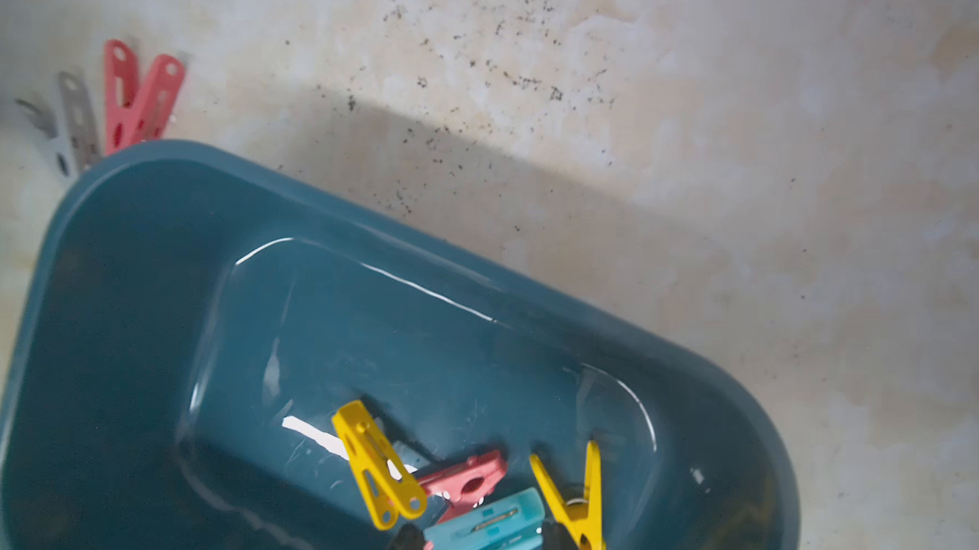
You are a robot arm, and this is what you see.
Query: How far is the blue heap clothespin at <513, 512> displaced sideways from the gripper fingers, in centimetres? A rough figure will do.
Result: Right 1 centimeter.
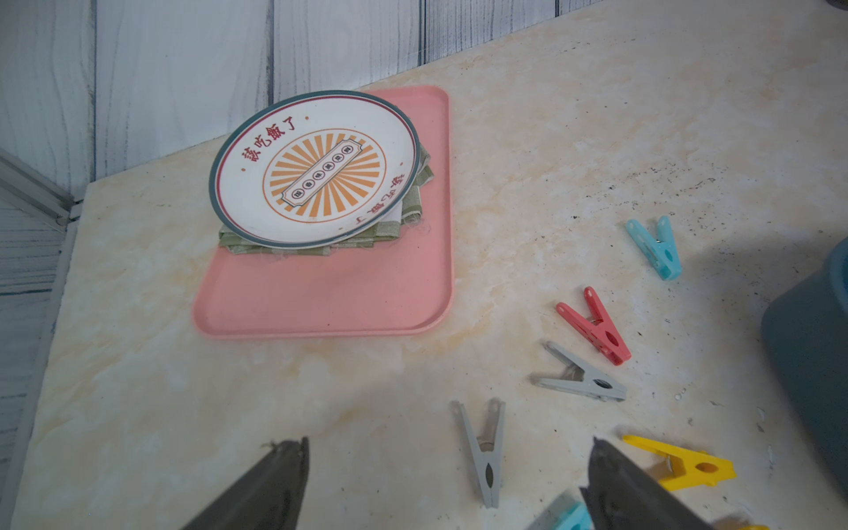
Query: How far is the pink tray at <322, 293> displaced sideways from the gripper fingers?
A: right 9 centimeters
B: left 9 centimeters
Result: B
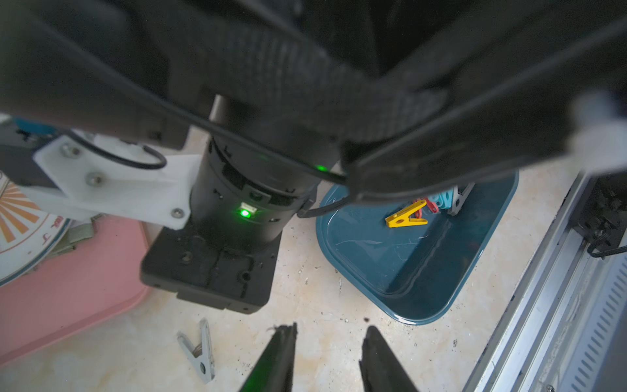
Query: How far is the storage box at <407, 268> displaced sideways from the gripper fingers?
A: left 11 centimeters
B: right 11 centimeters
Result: B
